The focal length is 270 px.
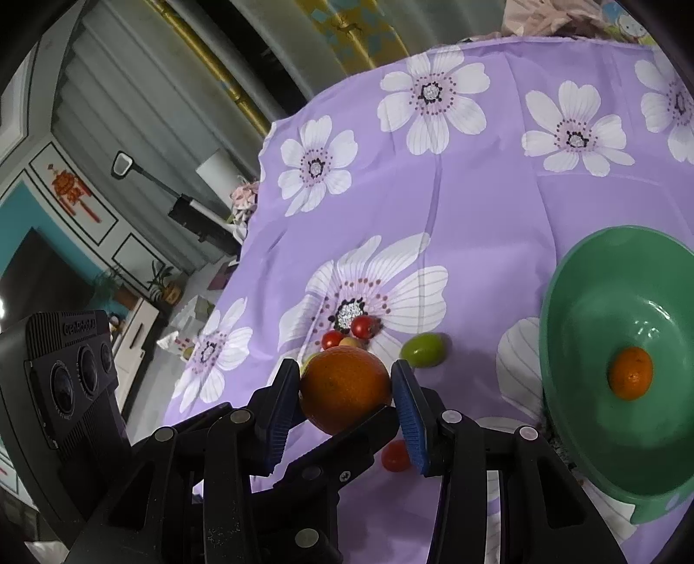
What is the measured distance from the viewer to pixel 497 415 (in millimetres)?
168

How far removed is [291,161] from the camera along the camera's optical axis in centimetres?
61.0

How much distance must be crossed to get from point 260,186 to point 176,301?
1.775 metres

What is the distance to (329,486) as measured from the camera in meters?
0.069

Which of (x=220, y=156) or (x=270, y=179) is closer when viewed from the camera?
(x=270, y=179)

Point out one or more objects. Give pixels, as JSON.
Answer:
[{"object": "small orange", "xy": [631, 373]}]

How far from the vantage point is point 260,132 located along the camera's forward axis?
3.263ft

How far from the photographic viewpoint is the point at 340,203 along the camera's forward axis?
525 millimetres

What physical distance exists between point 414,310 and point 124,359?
7.029 ft

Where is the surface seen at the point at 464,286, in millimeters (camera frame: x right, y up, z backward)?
(119, 11, -253)

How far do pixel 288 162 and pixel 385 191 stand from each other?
306 millimetres

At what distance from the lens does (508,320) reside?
0.657 ft

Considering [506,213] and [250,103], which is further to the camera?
[250,103]

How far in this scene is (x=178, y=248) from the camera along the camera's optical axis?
196.6 centimetres

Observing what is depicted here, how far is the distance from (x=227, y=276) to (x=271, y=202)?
108.0 centimetres

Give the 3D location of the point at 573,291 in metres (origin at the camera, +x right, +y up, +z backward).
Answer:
(0.183, 0.005, -0.158)

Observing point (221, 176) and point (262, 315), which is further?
point (221, 176)

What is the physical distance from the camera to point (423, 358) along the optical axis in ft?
0.747
